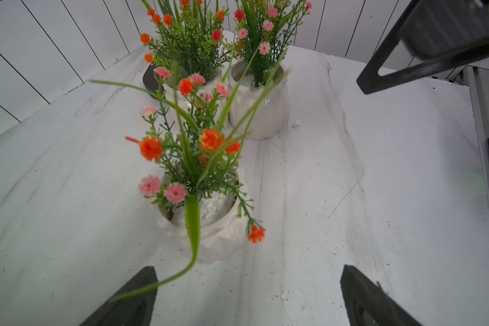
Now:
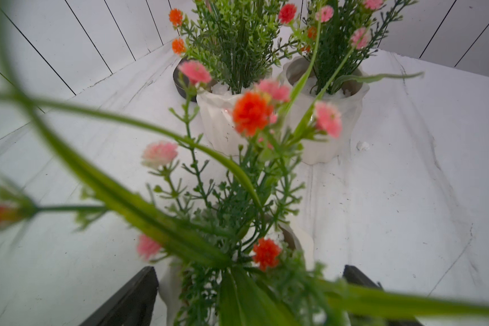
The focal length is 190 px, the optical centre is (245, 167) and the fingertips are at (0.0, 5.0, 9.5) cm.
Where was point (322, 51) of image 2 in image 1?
[251, 56]
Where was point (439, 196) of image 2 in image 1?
[345, 151]
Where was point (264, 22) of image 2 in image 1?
[205, 39]
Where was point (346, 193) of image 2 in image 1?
[283, 157]
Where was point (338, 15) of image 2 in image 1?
[252, 33]
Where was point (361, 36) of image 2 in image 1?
[264, 46]
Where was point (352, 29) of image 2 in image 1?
[261, 42]
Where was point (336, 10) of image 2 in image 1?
[249, 30]
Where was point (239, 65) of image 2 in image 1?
[194, 68]
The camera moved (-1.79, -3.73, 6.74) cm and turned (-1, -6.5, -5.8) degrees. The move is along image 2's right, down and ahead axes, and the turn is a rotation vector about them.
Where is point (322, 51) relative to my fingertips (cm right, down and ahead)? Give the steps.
In image 1: (251, 56)
Lens distortion: small
With the camera's turn undone = (251, 56) rotated by (1, 6.5, 5.8) degrees = (285, 52)
Disparity in x = 285 - 322 = -37 px
Pixels from centre = 285 - 245 = 40 px
Depth = (focal length * move right - pixels from centre * move ahead) / disparity = (190 * (-1.79) - 40 * 6.74) / (-37) = (-340.1 - 269.6) / (-37) = -609.7 / (-37) = 16.5 cm
Right of the camera ≈ 6.7 cm
Down from the camera ≈ -9.4 cm
From the fingertips = (right, down, depth) - fingertips = (6.7, -9.4, 16.5) - (0.0, 5.0, 9.5) = (6.7, -14.4, 7.0) cm
Between the fingers? no
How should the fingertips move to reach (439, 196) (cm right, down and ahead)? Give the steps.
In image 1: (345, 151)
Lens distortion: small
With the camera's turn undone = (345, 151) rotated by (1, 6.5, 5.8) degrees = (376, 158)
Disparity in x = 376 - 439 = -63 px
Pixels from centre = 376 - 245 = 131 px
Depth = (focal length * move right - pixels from centre * move ahead) / disparity = (190 * (-1.79) - 131 * 6.74) / (-63) = (-340.1 - 882.94) / (-63) = -1223.04 / (-63) = 19.4 cm
Right of the camera ≈ 19.8 cm
Down from the camera ≈ 2.8 cm
From the fingertips = (right, down, depth) - fingertips = (19.8, 2.8, 19.4) - (0.0, 5.0, 9.5) = (19.8, -2.2, 9.9) cm
Between the fingers? no
